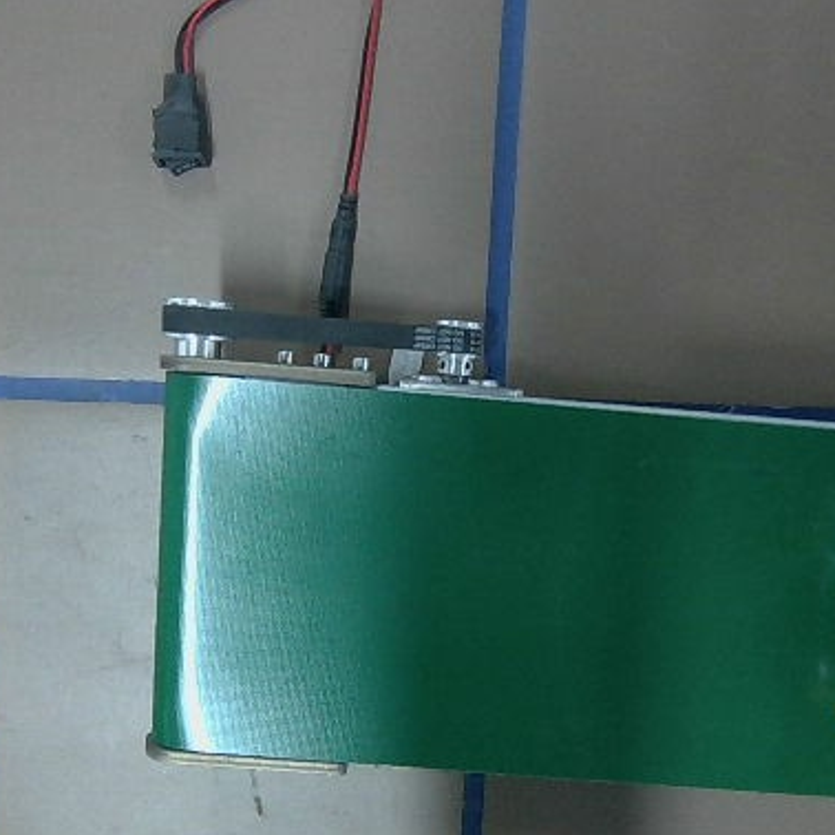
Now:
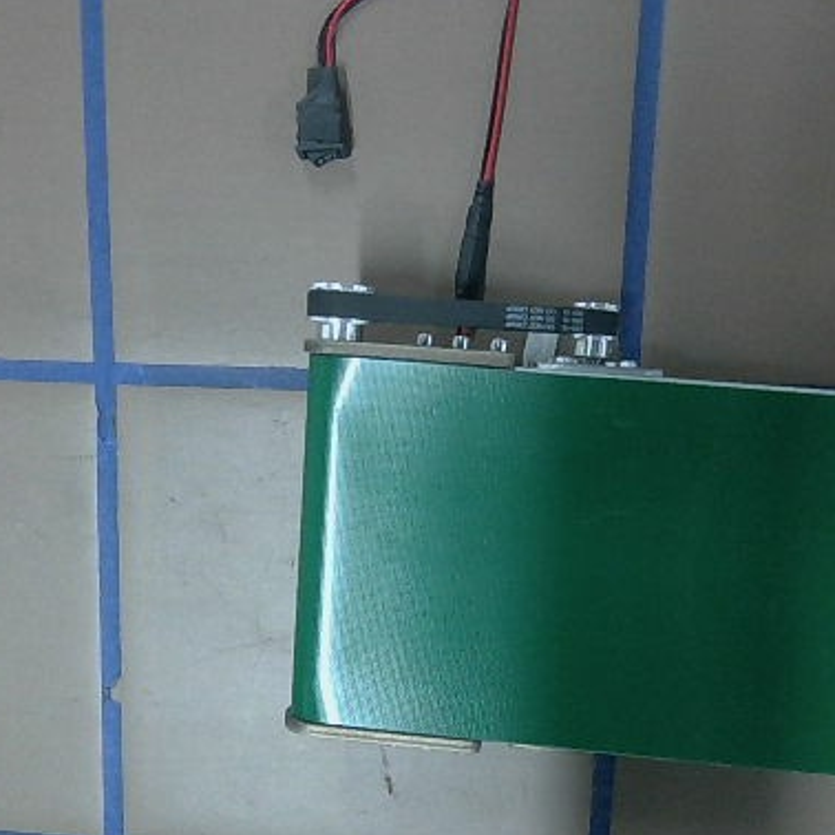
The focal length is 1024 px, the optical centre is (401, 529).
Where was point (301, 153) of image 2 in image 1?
[158, 161]
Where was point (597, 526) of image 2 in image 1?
[461, 546]
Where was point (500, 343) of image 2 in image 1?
[362, 361]
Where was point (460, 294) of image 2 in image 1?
[323, 311]
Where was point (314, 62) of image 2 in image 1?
[172, 68]
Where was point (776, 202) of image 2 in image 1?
[635, 223]
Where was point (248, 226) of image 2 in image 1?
[104, 234]
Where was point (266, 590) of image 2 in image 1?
[128, 611]
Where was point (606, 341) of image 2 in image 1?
[469, 359]
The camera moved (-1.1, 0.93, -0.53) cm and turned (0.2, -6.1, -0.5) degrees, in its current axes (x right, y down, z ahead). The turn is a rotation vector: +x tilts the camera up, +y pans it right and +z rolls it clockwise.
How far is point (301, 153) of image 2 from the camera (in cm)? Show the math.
Match in image 1: (158, 161)
Lens distortion: small
Corrected for the turn = (158, 161) rotated by (-0.2, 6.1, 0.5) degrees = (274, 170)
Shift in x = 274 - 301 = -27 px
Pixels from centre = 274 - 401 = -127 px
Depth = (focal length * move right - pixels from centre * move ahead) / shift = (1024 * (-1.1) - (-127) * (-0.53)) / (-27) = (-1126.4 - 67.31) / (-27) = -1193.71 / (-27) = 44.2 cm
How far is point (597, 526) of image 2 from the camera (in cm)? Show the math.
Match in image 1: (461, 546)
Lens distortion: small
Corrected for the turn = (461, 546) rotated by (-0.2, 6.1, 0.5) degrees = (571, 551)
Shift in x = 571 - 597 = -26 px
Pixels from centre = 571 - 401 = 170 px
Depth = (focal length * move right - pixels from centre * move ahead) / shift = (1024 * (-1.1) - 170 * (-0.53)) / (-26) = (-1126.4 - (-90.1)) / (-26) = -1036.3 / (-26) = 39.9 cm
